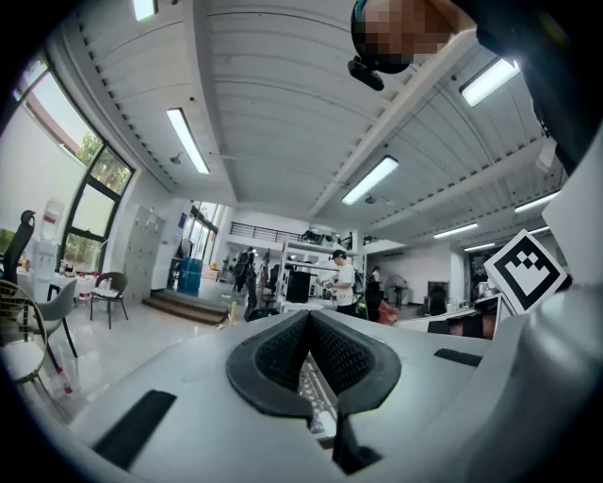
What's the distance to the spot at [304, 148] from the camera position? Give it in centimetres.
The camera is 183.8 centimetres from the spot at [304, 148].

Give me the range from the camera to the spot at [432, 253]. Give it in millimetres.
About 4495 millimetres.

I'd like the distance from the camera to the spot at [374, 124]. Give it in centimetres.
Close to 128.4 centimetres.

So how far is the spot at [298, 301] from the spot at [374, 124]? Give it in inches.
About 101.9 inches.

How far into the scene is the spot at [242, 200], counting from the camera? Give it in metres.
Its depth is about 3.378 metres.

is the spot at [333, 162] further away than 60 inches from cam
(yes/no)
Yes.

